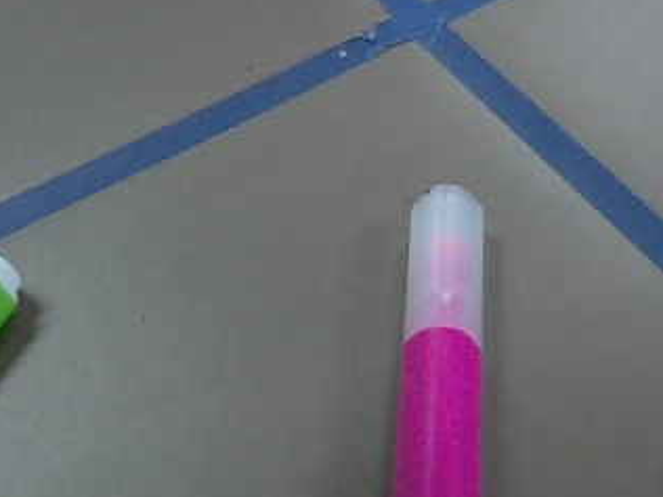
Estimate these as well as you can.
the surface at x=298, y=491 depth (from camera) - 183 millimeters
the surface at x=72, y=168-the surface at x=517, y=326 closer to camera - The surface at x=517, y=326
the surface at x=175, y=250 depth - 218 millimeters
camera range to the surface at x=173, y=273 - 215 millimeters
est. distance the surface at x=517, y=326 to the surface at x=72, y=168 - 112 millimeters
